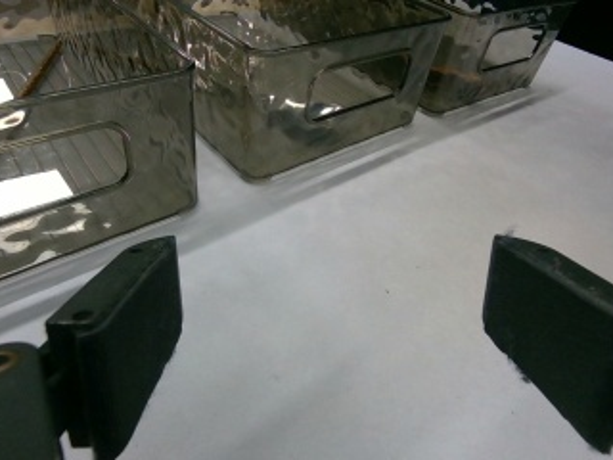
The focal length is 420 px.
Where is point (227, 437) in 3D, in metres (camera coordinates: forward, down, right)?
(0.140, 0.071, -0.027)

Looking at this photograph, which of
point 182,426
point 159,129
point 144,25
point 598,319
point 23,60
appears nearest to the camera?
point 598,319

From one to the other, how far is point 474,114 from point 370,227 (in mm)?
181

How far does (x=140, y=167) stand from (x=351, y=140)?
0.468 ft

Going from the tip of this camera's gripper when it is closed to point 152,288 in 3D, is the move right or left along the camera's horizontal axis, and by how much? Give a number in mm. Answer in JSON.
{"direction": "left", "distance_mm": 38}

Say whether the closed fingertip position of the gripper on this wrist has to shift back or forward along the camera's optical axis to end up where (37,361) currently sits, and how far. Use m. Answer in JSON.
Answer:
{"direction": "back", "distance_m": 0.054}

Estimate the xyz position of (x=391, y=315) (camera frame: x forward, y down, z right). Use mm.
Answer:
(186, 38, 38)

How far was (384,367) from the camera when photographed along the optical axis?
6.58 inches

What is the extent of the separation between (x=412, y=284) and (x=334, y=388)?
68 mm

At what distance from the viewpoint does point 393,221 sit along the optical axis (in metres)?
0.233

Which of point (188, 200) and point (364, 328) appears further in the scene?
point (188, 200)

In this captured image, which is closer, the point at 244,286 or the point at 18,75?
the point at 244,286

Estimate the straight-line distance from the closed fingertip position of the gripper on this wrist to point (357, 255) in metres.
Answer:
0.098

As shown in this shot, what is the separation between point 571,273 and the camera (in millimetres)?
77

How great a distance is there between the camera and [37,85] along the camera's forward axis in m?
0.283

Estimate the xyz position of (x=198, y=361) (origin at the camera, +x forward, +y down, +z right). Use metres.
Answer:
(0.159, 0.050, -0.042)

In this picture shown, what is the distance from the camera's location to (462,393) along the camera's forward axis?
0.162 meters

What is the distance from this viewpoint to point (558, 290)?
76 millimetres

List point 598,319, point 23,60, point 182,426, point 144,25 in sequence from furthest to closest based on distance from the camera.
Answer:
point 23,60 → point 144,25 → point 182,426 → point 598,319

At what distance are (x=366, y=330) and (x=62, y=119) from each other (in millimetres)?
144

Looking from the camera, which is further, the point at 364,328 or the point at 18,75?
the point at 18,75

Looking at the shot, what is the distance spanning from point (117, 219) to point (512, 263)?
0.548 feet

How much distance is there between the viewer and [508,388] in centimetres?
16.7

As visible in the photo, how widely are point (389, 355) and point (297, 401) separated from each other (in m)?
0.043

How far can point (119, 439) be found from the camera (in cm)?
6.7

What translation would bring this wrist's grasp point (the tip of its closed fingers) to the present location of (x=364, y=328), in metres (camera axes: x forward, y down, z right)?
(0.065, 0.035, 0.017)

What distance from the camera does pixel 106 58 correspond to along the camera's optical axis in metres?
0.258
